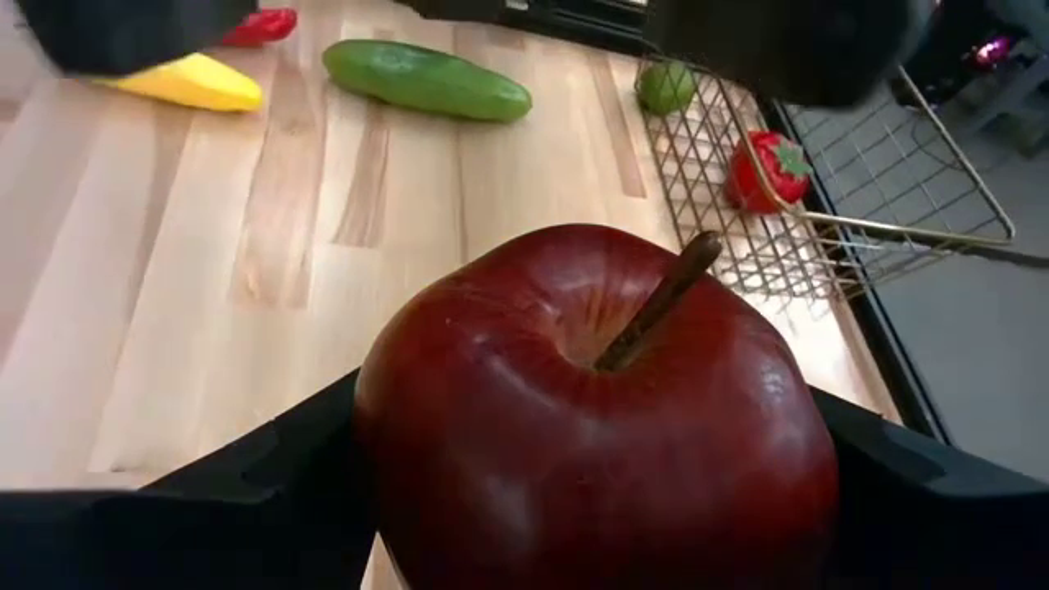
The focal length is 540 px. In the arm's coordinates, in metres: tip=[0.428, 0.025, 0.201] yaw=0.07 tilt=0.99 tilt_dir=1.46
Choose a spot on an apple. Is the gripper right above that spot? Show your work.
Apple: pixel (599, 428)
Going straight down, the gripper lands at: (574, 381)
Gap right in the picture ≈ -0.015 m, after correcting for the viewing angle (in raw pixels, the point is right of the landing spot)
Gap up in the picture ≈ -0.027 m
Picture right, in the arm's axes = (cos(yaw), sin(yaw)) = (cos(0.07), sin(0.07)) = (0.998, 0.070)
Picture up, in the arm's axes = (-sin(yaw), cos(yaw)) = (-0.070, 0.998)
Move = gap right × picture right + gap up × picture up = -0.015 × (0.998, 0.070) + (-0.027) × (-0.070, 0.998) = (-0.013, -0.028) m
Goal = tip + move = (0.428, 0.025) + (-0.013, -0.028) = (0.415, -0.003) m
Length of the move = √((-0.013)² + (-0.028)²) = 0.031 m
Lined up (within 0.02 m)? 0.031 ≥ 0.02, so no
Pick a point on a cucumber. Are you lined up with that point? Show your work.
Cucumber: pixel (425, 81)
Going straight down, the gripper lands at: (574, 381)
Gap right in the picture ≈ -0.044 m
Gap up in the picture ≈ 0.315 m
Picture right, in the arm's axes = (cos(yaw), sin(yaw)) = (cos(0.07), sin(0.07)) = (0.998, 0.070)
Picture up, in the arm's axes = (-sin(yaw), cos(yaw)) = (-0.070, 0.998)
Move = gap right × picture right + gap up × picture up = -0.044 × (0.998, 0.070) + 0.315 × (-0.070, 0.998) = (-0.066, 0.311) m
Goal = tip + move = (0.428, 0.025) + (-0.066, 0.311) = (0.362, 0.336) m
Length of the move = √((-0.066)² + 0.311²) = 0.318 m
Lined up (within 0.02 m)? 0.318 ≥ 0.02, so no
